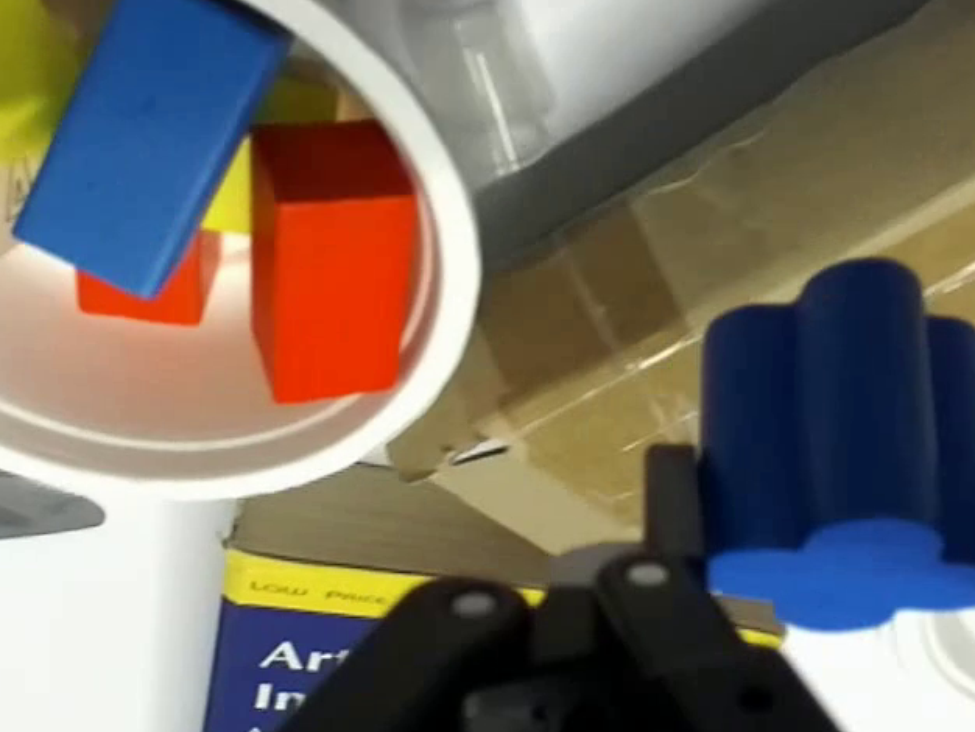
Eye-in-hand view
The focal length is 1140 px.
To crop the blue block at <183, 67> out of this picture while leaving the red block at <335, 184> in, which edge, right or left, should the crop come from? left
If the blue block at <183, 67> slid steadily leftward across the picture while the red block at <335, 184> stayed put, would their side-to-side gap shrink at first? no
